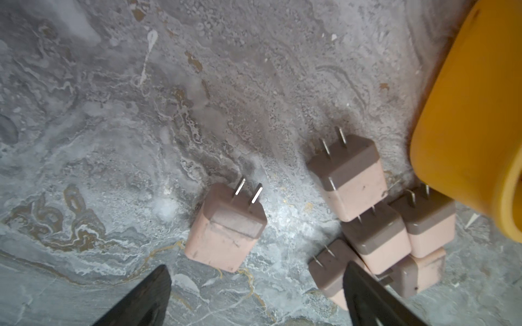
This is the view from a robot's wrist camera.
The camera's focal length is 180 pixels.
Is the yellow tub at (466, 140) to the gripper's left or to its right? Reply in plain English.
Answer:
Relative to the gripper, the yellow tub at (466, 140) is on the right.
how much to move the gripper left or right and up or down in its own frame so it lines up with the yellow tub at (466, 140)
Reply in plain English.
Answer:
The sideways and vertical offset from the gripper's axis to the yellow tub at (466, 140) is 12.5 cm to the right and 5.2 cm up.
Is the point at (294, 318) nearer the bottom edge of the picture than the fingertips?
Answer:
Yes.
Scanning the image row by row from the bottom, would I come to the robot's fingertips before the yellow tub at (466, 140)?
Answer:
Yes.
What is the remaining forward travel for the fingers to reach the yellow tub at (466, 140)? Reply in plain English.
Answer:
Only counting the approach direction, the yellow tub at (466, 140) is forward of the fingertip plane by 4.1 cm.
